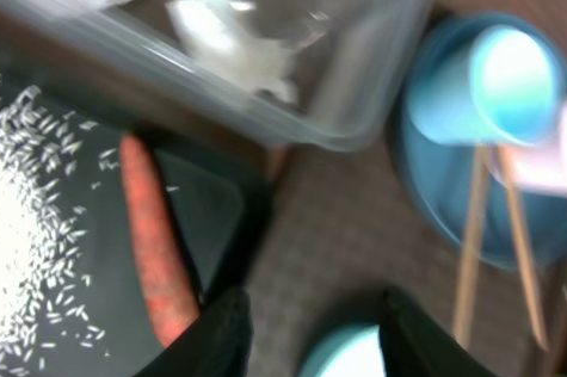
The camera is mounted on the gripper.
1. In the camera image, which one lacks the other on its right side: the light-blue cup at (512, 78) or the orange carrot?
the light-blue cup
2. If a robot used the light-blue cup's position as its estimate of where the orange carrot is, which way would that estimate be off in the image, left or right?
right
